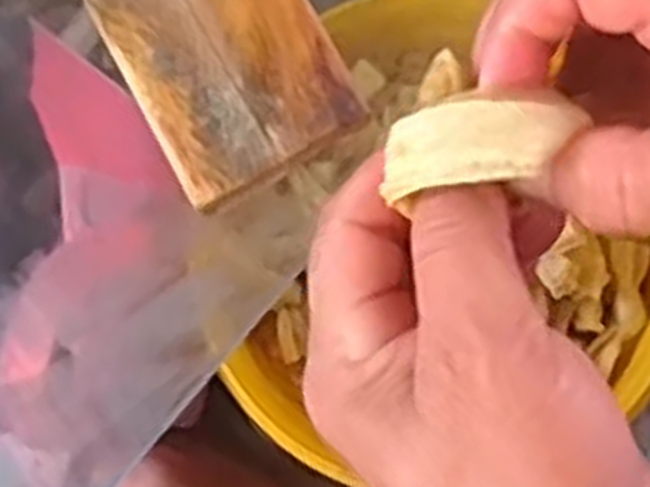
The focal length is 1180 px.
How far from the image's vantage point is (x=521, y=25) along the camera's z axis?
25.4 centimetres

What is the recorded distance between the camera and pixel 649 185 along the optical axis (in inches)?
9.94

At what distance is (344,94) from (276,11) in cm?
3.5

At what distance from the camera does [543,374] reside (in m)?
0.250

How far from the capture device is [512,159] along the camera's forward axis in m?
0.255

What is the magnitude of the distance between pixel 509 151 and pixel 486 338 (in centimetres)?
4.0

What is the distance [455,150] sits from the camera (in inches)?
10.22

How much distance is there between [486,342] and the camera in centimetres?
24.9

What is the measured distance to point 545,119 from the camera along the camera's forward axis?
0.256 meters

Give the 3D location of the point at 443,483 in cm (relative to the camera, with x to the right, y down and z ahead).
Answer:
(2.5, 4.9, 25.0)

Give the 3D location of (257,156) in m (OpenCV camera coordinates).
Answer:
(-0.021, -0.027, 0.362)

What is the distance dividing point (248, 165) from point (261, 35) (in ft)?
0.136

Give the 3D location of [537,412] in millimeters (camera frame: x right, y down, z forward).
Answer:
(44, 34, 247)

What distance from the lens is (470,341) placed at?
250 millimetres

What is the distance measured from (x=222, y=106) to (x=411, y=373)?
0.135m

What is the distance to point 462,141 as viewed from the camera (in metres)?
0.259

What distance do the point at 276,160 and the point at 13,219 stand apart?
0.370 m
